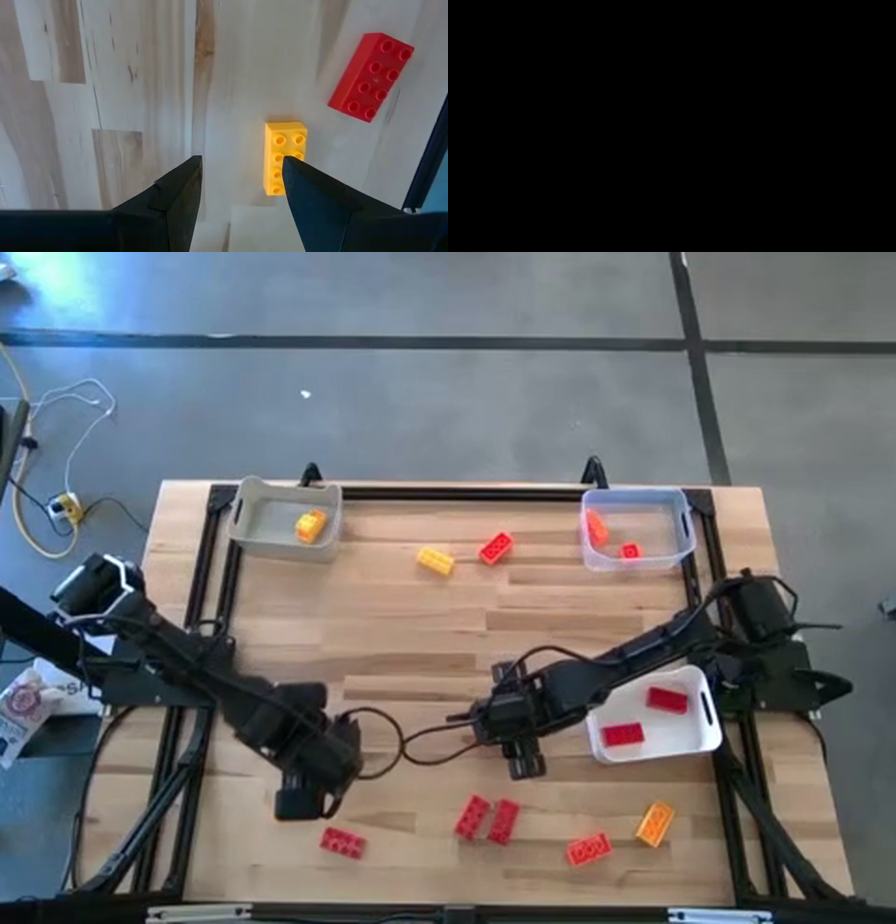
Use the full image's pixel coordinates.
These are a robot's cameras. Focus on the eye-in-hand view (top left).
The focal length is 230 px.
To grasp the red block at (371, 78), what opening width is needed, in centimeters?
3.7
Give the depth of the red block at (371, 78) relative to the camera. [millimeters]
172
